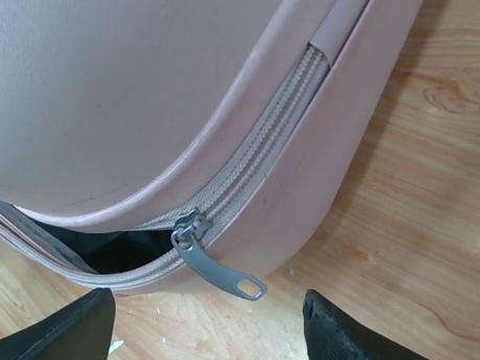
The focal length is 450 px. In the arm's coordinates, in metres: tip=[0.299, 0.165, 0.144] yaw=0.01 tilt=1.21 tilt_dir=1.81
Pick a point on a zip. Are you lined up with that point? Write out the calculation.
Zip: pixel (194, 226)
Spot straight below the gripper: (325, 327)
Error right in the image: about -0.009 m
Error up in the image: about 0.028 m
Image right, in the arm's axes = (cos(yaw), sin(yaw)) = (cos(0.01), sin(0.01)) = (1.000, 0.010)
Image up, in the arm's axes = (-sin(yaw), cos(yaw)) = (-0.010, 1.000)
Move = error right * image right + error up * image up = -0.009 * (1.000, 0.010) + 0.028 * (-0.010, 1.000) = (-0.009, 0.028) m
Target = tip + move = (0.299, 0.165) + (-0.009, 0.028) = (0.290, 0.193) m
Distance to move = sqrt((-0.009)^2 + 0.028^2) = 0.029 m
Lined up (within 0.02 m)? 0.029 >= 0.02, so no
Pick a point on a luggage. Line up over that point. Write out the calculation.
Luggage: pixel (135, 123)
Spot straight below the gripper: (325, 327)
Error right in the image: about -0.004 m
Error up in the image: about 0.049 m
Image right, in the arm's axes = (cos(yaw), sin(yaw)) = (cos(0.01), sin(0.01)) = (1.000, 0.010)
Image up, in the arm's axes = (-sin(yaw), cos(yaw)) = (-0.010, 1.000)
Move = error right * image right + error up * image up = -0.004 * (1.000, 0.010) + 0.049 * (-0.010, 1.000) = (-0.004, 0.049) m
Target = tip + move = (0.299, 0.165) + (-0.004, 0.049) = (0.295, 0.214) m
Distance to move = sqrt((-0.004)^2 + 0.049^2) = 0.049 m
Lined up to begin with (within 0.02 m)? 0.049 >= 0.02, so no
